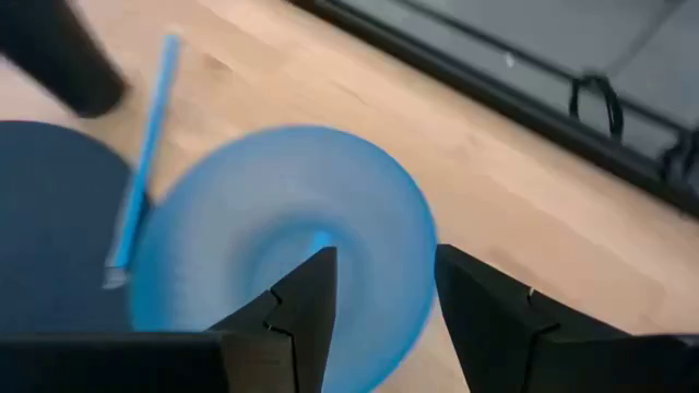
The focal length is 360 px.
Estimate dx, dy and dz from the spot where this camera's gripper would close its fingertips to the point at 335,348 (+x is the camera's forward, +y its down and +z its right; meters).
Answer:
(0.110, 0.075, -0.020)

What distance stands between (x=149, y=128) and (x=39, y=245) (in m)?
0.13

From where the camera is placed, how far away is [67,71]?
28.8 cm

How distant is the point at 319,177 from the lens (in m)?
0.25

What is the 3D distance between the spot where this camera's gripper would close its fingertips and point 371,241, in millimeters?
133

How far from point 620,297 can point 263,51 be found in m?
0.37

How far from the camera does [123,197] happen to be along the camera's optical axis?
0.29 metres

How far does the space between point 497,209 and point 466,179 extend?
3.3 cm

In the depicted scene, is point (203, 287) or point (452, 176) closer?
point (203, 287)

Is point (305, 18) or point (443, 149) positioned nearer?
point (443, 149)

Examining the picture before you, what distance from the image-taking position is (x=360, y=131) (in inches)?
12.33

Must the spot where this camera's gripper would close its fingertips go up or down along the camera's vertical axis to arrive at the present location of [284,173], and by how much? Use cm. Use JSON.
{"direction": "up", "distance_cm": 3.7}

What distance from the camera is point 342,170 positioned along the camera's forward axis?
25.2 centimetres

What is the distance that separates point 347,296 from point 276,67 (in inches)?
9.55

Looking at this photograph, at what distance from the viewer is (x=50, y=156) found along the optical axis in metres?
0.31

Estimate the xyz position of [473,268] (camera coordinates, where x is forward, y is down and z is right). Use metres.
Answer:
(0.086, 0.017, 0.030)

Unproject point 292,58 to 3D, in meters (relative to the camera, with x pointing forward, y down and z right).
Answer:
(0.360, -0.143, -0.060)

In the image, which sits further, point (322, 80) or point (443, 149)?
point (322, 80)

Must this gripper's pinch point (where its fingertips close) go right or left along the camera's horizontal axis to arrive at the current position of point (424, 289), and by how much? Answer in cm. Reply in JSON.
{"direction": "right", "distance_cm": 3.6}

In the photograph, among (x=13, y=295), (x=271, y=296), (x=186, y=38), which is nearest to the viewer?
(x=271, y=296)

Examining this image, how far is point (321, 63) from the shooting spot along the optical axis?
0.35 m

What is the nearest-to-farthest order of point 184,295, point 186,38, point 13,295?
point 184,295 < point 13,295 < point 186,38

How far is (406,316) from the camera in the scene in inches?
8.68

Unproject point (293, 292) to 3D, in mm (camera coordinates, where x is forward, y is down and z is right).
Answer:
(72, 19, -12)

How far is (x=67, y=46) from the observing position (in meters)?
0.28

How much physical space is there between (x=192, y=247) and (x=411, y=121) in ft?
0.67
